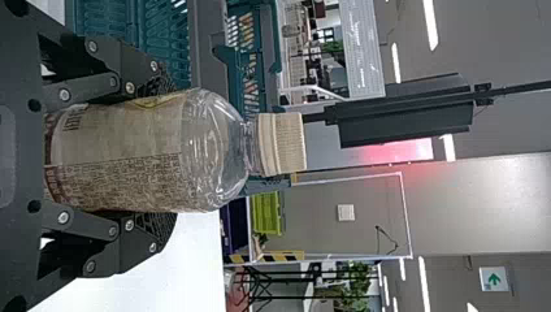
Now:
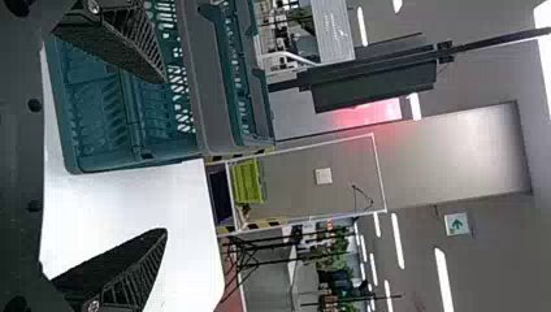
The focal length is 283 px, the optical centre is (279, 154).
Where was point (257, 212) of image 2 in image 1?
[274, 244]
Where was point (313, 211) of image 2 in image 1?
[333, 249]
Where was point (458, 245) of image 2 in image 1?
[495, 303]
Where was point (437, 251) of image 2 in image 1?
[470, 306]
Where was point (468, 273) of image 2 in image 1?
out of view
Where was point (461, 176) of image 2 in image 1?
[500, 227]
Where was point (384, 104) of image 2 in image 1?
[414, 143]
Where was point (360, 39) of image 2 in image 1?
[393, 74]
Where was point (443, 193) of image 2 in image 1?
[478, 243]
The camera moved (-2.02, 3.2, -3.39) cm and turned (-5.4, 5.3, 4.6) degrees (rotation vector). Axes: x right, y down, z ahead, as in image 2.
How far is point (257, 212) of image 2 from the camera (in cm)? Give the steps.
Same point in image 1: (274, 244)
Lens distortion: small
Corrected for the turn = (274, 244) rotated by (5.4, -5.3, -4.6) degrees = (254, 217)
Shift in y = 217 - 212 = 5 px, too small to triangulate
Depth by eye ~ 244.5 cm
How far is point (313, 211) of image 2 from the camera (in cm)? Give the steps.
Same point in image 1: (333, 249)
Lens distortion: small
Corrected for the turn = (333, 249) rotated by (5.4, -5.3, -4.6) degrees = (311, 216)
Shift in y = 216 - 211 = 5 px, too small to triangulate
Depth by eye ~ 236.4 cm
